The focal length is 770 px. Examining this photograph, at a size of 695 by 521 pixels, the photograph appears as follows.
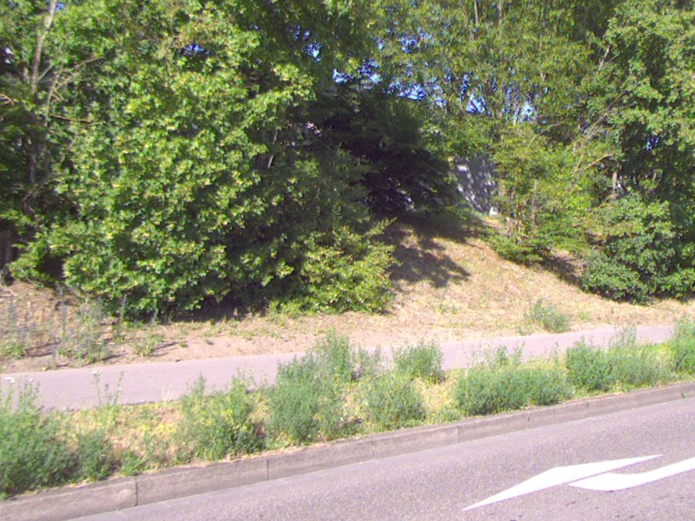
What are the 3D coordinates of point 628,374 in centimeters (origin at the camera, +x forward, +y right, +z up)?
(896, 332, -130)

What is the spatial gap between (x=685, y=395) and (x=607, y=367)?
5.01 ft

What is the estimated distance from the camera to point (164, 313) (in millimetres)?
11056

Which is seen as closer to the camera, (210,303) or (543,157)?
(210,303)

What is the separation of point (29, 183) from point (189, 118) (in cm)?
235

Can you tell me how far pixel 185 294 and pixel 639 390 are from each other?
612 cm

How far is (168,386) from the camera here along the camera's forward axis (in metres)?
7.89

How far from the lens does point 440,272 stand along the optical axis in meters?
16.1

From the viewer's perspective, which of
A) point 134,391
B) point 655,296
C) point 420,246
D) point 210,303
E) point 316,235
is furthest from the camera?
point 655,296

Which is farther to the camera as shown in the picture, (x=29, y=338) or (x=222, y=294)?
(x=222, y=294)

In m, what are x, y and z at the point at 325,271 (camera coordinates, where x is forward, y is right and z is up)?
(12.66, -0.34, -0.17)

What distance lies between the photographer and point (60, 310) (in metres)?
10.3

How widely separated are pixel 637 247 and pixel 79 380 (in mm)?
13655

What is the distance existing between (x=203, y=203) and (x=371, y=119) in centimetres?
726

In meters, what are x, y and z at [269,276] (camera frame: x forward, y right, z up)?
(11.74, -1.18, -0.24)

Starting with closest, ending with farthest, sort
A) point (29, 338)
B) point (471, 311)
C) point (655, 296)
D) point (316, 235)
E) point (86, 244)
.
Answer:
point (29, 338)
point (86, 244)
point (316, 235)
point (471, 311)
point (655, 296)

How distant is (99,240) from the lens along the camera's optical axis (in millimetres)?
10373

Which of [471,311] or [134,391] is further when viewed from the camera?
[471,311]

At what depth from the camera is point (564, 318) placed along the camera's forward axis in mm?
14738

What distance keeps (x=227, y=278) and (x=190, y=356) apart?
1.72m

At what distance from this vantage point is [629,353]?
9.79m

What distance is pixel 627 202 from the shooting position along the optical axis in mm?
17680

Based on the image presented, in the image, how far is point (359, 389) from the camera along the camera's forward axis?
793cm
